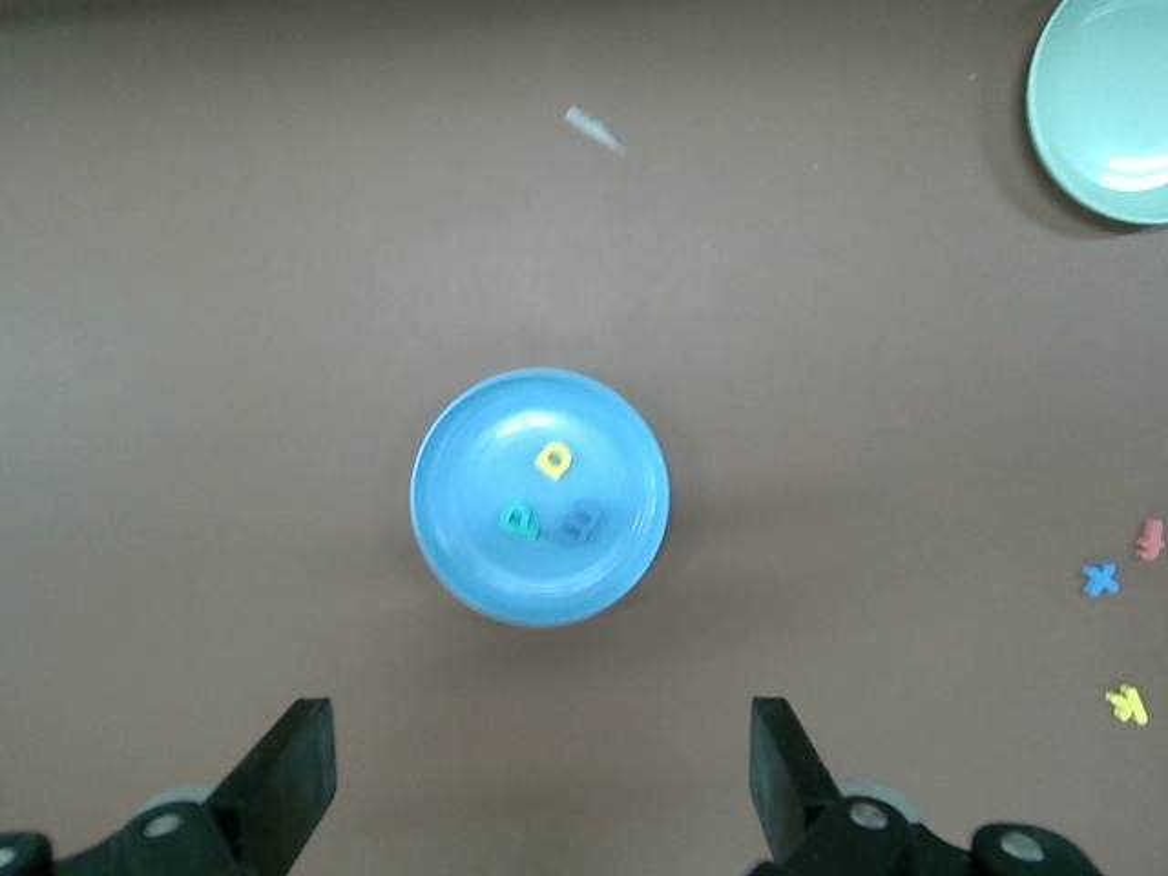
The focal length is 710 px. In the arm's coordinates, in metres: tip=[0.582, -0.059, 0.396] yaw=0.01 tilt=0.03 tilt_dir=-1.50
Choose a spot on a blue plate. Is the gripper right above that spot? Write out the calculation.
Blue plate: pixel (541, 479)
Spot straight below the gripper: (576, 465)
Error right in the picture ~ -0.028 m
Error up in the picture ~ -0.010 m
Picture right, in the arm's axes = (cos(yaw), sin(yaw)) = (cos(0.01), sin(0.01)) = (1.000, 0.010)
Picture up, in the arm's axes = (-sin(yaw), cos(yaw)) = (-0.010, 1.000)
Move = error right * picture right + error up * picture up = -0.028 * (1.000, 0.010) + (-0.010) * (-0.010, 1.000) = (-0.028, -0.010) m
Goal = tip + move = (0.582, -0.059) + (-0.028, -0.010) = (0.554, -0.069) m
Distance to move = sqrt((-0.028)**2 + (-0.010)**2) = 0.030 m
Lined up (within 0.02 m)? 0.030 >= 0.02, so no
